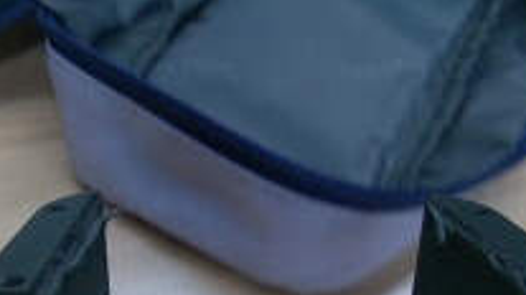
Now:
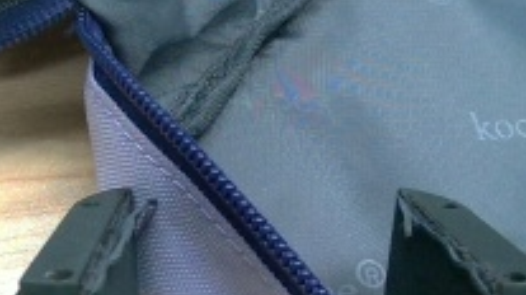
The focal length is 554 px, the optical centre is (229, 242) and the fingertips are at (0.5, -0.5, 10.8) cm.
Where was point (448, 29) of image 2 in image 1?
[320, 8]
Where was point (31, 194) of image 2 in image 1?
[13, 135]
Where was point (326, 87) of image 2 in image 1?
[230, 54]
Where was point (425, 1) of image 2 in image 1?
out of view
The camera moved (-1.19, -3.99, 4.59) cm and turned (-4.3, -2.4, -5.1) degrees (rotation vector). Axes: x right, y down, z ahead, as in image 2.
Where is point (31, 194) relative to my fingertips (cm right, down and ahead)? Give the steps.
Match in image 1: (13, 135)
Lens distortion: small
Without the rotation = (13, 135) rotated by (4.3, 2.4, 5.1) degrees = (48, 75)
Shift in y = 75 − 194 = -119 px
Pixels from centre = 75 − 242 = -167 px
Depth = (focal length × move down − pixels from centre × move ahead) ÷ shift = (554 × (-3.99) − (-167) × 4.59) ÷ (-119) = (-2210.46 − (-766.53)) ÷ (-119) = -1443.93 ÷ (-119) = 12.1 cm
Right of the camera = (x − centre x) × depth ÷ focal length = (31 − 229) × 12.1 ÷ 554 = -4.3 cm
Down from the camera = (y − centre y) × depth ÷ focal length = (194 − 242) × 12.1 ÷ 554 = -1.0 cm
Offset = (right, down, depth) − fingertips = (-4.3, -1.0, 12.1) − (0.5, -0.5, 10.8) = (-4.8, -0.5, 1.3) cm
Would closing now pinch that exact spot? maybe
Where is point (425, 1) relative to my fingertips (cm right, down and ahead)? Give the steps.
Match in image 1: out of view, so can't triangulate
Depth by eye ≈ 15.5 cm
Right of the camera = (x − centre x) × depth ÷ focal length = (425 − 229) × 15.5 ÷ 554 = 5.5 cm
Down from the camera = (y − centre y) × depth ÷ focal length = (1 − 242) × 15.5 ÷ 554 = -6.7 cm
Offset = (right, down, depth) − fingertips = (5.5, -6.7, 15.5) − (0.5, -0.5, 10.8) = (5.0, -6.2, 4.7) cm
Would closing now pinch that exact spot? no
